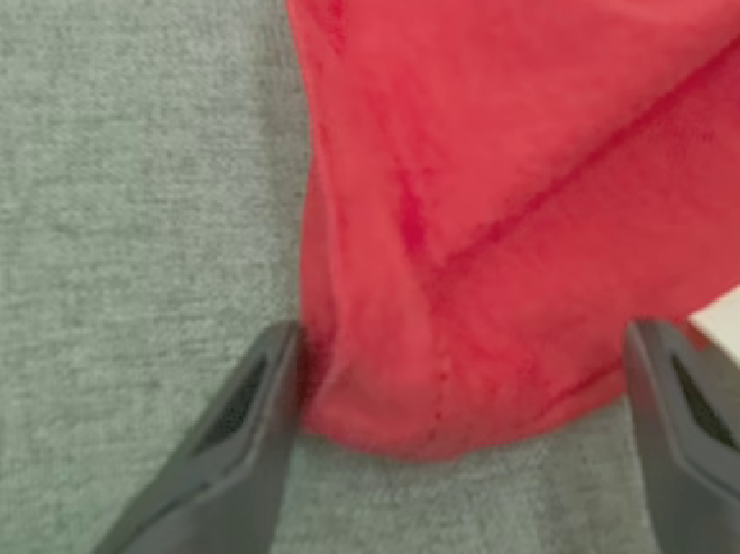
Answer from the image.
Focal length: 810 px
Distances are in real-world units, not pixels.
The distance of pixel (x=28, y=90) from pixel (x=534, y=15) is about 7.4 centimeters.
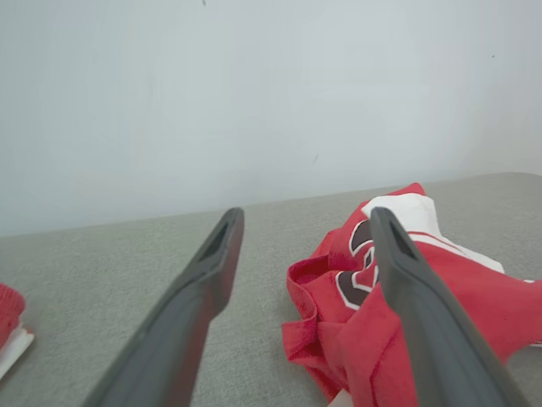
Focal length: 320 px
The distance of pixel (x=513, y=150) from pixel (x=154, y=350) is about 90.9 centimeters.
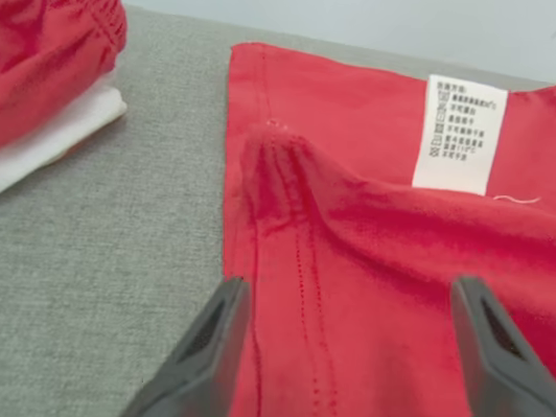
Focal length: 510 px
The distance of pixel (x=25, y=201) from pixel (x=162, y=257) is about 4.9 centimeters.
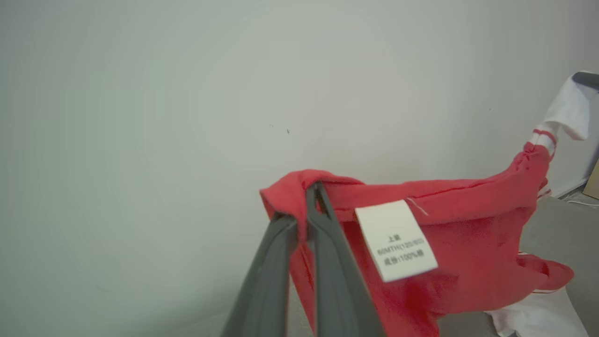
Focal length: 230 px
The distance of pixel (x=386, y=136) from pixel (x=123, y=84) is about 46.0 centimeters.
